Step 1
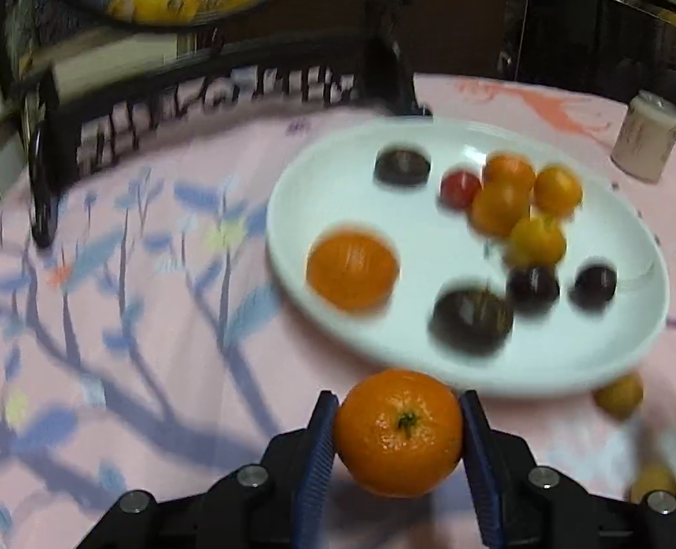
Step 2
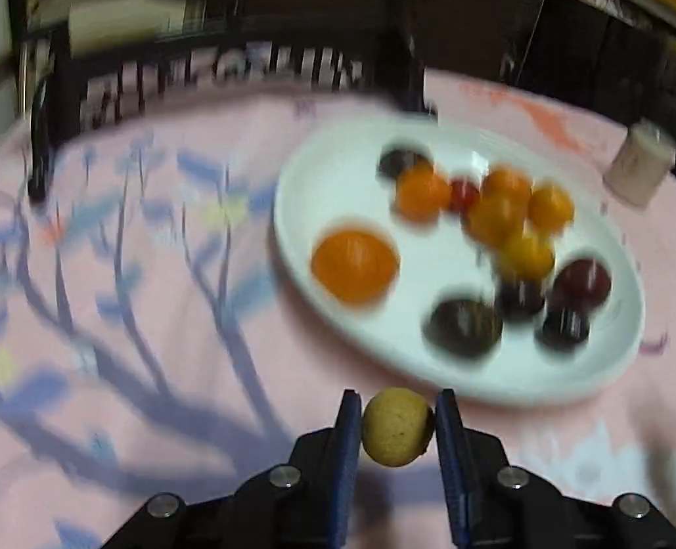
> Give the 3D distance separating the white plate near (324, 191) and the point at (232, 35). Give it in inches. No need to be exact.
7in
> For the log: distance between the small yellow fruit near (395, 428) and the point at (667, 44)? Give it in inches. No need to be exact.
58in
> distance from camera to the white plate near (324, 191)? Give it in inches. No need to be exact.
11in
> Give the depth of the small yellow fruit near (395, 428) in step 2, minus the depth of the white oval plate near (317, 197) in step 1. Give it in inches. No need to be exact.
-6in
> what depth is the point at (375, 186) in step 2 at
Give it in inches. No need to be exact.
12in
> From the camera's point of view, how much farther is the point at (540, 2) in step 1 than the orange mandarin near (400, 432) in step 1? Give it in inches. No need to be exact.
27in
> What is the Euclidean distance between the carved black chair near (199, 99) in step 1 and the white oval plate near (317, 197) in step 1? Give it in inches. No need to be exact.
7in
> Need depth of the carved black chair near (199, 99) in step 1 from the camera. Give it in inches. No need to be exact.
14in
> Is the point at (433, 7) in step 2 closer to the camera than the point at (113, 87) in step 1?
no
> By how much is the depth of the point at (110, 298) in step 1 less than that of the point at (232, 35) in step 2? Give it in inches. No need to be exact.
3in
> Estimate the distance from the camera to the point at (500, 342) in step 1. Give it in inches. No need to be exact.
7in
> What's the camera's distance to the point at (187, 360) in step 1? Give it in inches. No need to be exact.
8in
